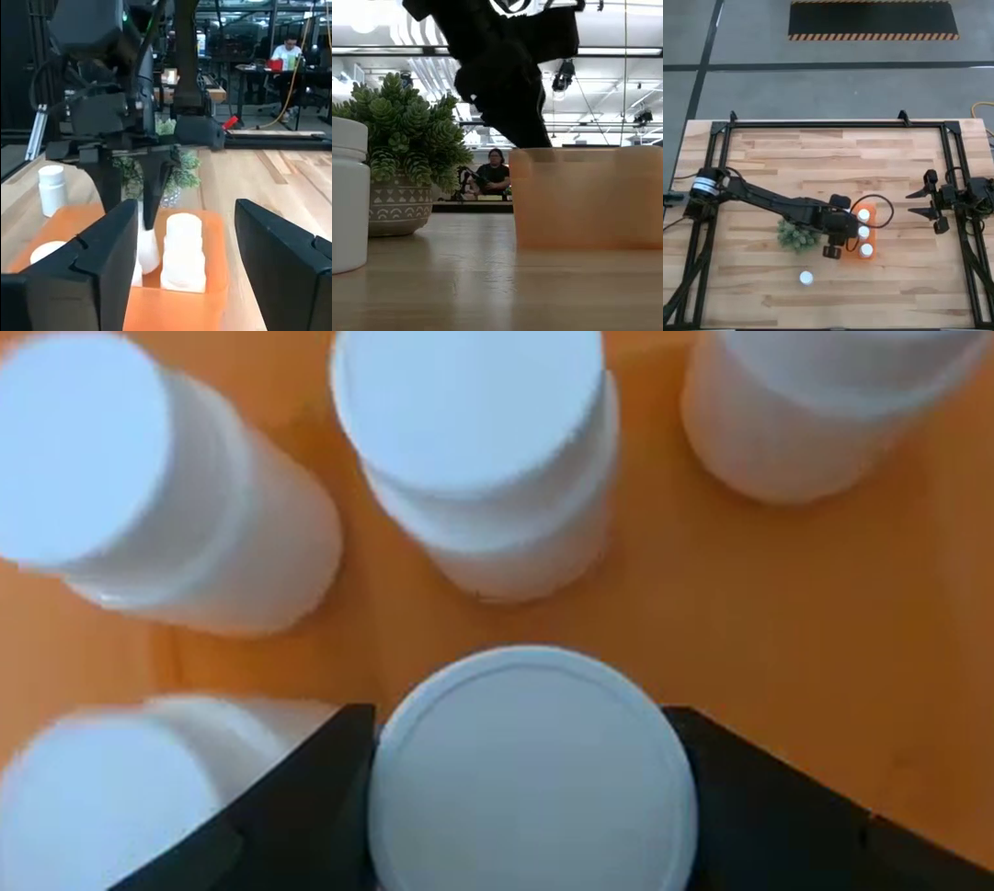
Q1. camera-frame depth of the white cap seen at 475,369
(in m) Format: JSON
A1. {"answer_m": 0.107}

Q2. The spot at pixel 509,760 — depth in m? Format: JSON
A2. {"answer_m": 0.092}

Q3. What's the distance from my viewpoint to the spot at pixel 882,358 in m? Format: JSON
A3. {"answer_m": 0.112}

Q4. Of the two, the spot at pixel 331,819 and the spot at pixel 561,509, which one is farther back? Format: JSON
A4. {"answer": "spot at pixel 561,509"}

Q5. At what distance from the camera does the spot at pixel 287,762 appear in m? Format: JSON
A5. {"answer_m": 0.086}

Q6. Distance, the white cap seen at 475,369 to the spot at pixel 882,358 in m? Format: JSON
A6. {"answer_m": 0.053}

